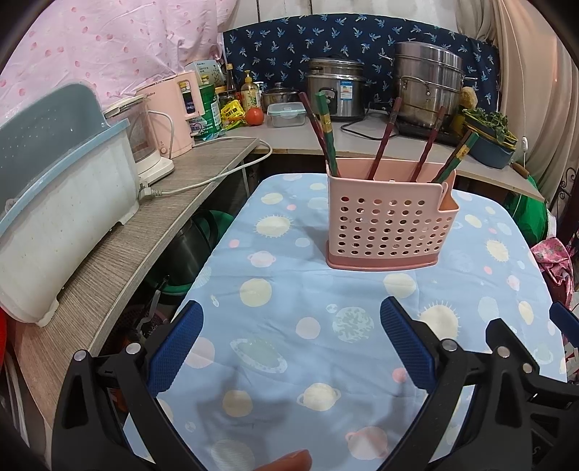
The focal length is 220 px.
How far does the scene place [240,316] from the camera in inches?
10.80

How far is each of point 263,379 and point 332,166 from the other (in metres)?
0.245

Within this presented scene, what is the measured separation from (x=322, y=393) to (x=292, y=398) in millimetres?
33

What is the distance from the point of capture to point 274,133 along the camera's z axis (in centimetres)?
70.3

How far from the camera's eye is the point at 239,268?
1.103 ft

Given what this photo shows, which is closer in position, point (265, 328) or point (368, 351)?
point (368, 351)

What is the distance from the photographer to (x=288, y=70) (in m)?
0.910

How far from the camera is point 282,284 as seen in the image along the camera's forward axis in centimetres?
30.9

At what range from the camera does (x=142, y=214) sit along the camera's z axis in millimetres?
358

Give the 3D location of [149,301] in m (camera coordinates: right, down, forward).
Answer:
(-0.360, 0.169, 0.470)

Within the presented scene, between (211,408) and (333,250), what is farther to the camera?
(333,250)

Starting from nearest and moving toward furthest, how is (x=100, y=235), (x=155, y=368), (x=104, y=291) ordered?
(x=155, y=368) → (x=104, y=291) → (x=100, y=235)

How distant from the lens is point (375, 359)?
214mm

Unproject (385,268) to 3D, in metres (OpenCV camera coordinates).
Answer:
(0.141, 0.049, 0.305)

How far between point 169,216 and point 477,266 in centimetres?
54.1

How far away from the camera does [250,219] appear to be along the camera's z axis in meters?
0.427

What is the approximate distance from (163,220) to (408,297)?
40.4 cm

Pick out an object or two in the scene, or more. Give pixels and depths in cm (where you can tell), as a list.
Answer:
- pink basket (389, 221): 25.7 cm
- table (274, 300): 29.0 cm
- clear food box (286, 114)
- long counter (356, 144): 59.7 cm
- big steel pot (429, 83): 49.8 cm
- pink kettle (173, 109): 49.3 cm
